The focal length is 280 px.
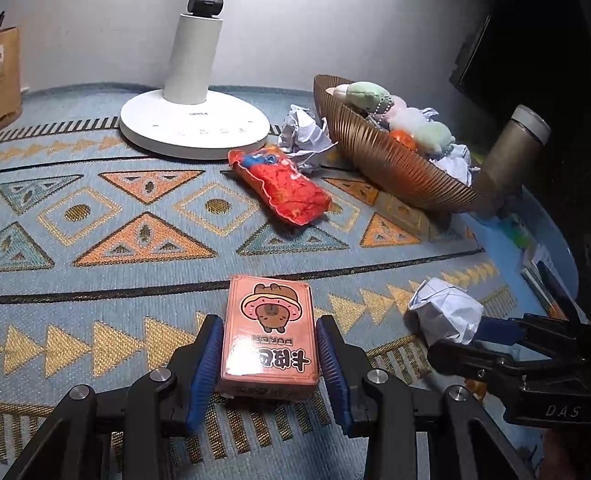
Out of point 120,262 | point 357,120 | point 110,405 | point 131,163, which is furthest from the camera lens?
point 357,120

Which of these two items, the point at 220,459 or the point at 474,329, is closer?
the point at 220,459

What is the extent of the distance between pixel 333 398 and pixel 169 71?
31.4 centimetres

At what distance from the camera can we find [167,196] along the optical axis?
181 millimetres

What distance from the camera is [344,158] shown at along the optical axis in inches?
12.86

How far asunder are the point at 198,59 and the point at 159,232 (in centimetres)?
19.5

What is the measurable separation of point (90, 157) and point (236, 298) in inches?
7.22

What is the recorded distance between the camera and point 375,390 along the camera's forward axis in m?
0.07

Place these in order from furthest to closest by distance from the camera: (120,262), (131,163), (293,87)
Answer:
(293,87) > (131,163) > (120,262)

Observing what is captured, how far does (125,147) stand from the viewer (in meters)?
0.20

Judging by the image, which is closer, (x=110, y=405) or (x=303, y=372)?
(x=110, y=405)

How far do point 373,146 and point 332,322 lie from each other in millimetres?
172

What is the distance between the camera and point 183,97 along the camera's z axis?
9.99 inches

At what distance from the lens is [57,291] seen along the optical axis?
0.10 metres

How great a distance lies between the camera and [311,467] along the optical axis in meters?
0.10

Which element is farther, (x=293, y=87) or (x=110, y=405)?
(x=293, y=87)

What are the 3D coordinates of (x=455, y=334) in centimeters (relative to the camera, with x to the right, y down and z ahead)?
(10.7, 6.0, 15.5)

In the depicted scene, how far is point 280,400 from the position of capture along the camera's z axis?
0.381ft

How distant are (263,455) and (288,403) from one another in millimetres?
29

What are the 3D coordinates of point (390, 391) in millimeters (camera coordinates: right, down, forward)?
(29, 43, 69)

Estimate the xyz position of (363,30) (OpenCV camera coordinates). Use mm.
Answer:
(112, -317, 330)

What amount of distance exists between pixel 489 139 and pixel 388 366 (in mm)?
736

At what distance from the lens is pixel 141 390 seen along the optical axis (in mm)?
62
